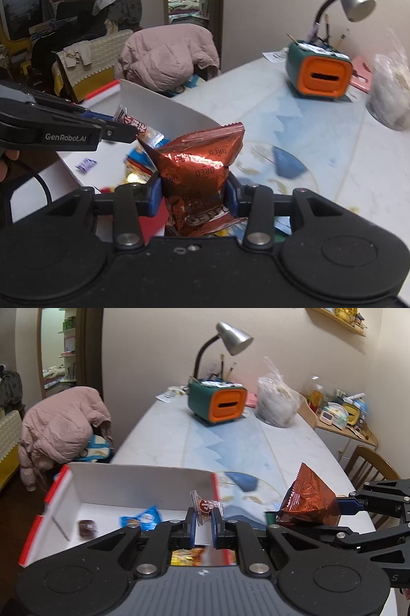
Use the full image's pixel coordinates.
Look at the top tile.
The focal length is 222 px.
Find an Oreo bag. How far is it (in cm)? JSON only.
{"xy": [199, 168], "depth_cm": 12.1}
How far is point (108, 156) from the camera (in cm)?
43.3
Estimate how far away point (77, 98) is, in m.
1.68
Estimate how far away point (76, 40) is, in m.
1.58
